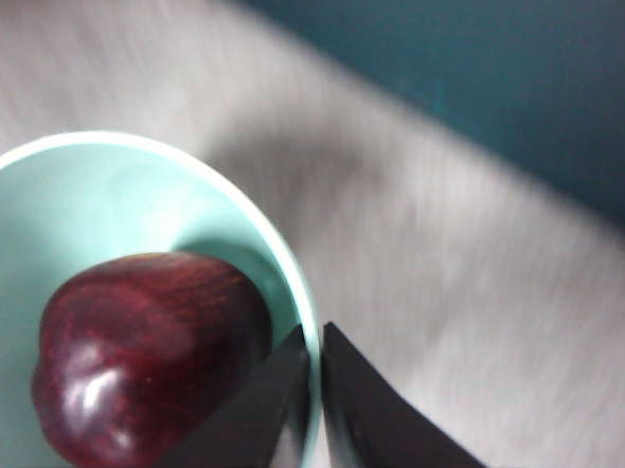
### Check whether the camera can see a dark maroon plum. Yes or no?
yes

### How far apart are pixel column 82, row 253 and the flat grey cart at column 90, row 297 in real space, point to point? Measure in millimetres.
not in frame

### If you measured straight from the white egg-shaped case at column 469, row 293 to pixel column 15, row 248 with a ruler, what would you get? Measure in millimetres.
no white egg-shaped case in this image

